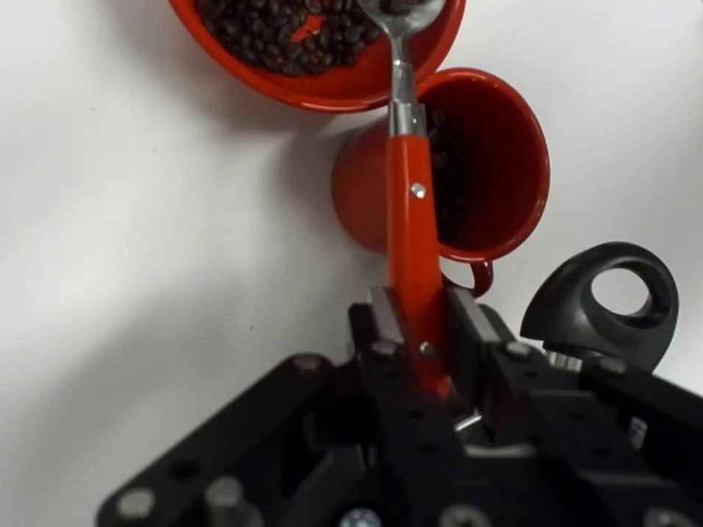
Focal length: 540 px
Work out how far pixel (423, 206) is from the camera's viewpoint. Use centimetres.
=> 17.7 cm from the camera.
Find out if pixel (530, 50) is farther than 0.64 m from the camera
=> No
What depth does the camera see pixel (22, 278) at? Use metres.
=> It's about 0.246 m away.
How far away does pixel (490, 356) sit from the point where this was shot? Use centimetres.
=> Depth: 13.4 cm.
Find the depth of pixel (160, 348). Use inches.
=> It's roughly 10.6 in from the lens.
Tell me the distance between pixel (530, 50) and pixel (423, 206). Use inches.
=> They're about 10.2 in apart.
